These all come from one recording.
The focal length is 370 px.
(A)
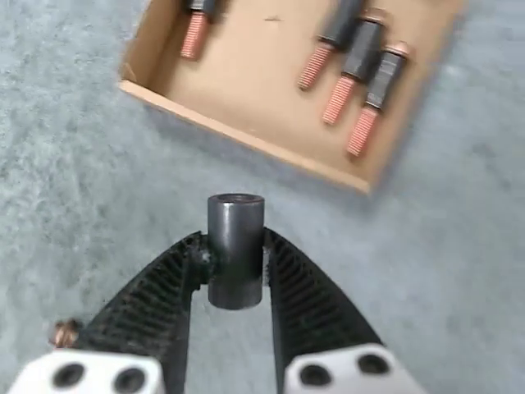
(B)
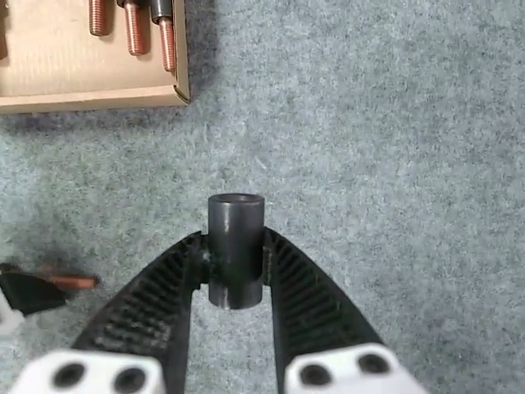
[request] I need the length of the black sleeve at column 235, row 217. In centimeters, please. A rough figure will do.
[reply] 4cm
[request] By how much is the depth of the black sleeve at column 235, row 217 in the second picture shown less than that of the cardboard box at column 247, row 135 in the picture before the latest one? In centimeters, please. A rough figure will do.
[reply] 9cm
